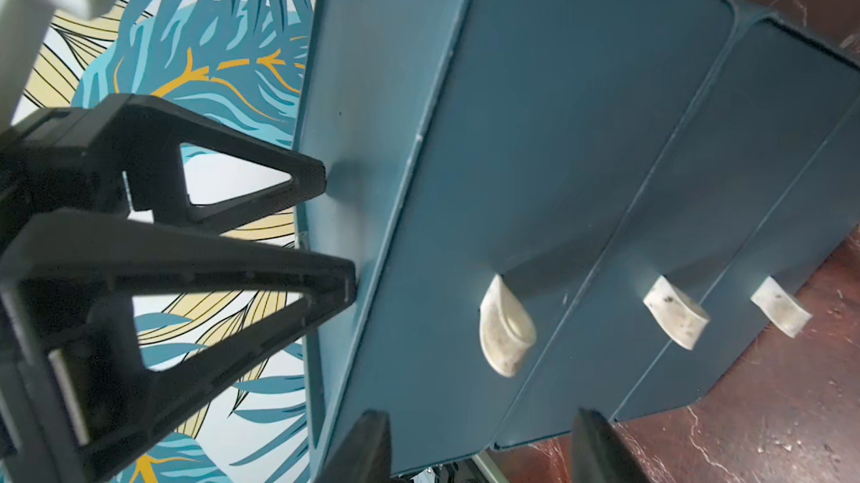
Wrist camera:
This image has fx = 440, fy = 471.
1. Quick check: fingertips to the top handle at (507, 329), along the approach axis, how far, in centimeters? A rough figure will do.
The approach depth from the fingertips to the top handle at (507, 329) is about 3 cm.
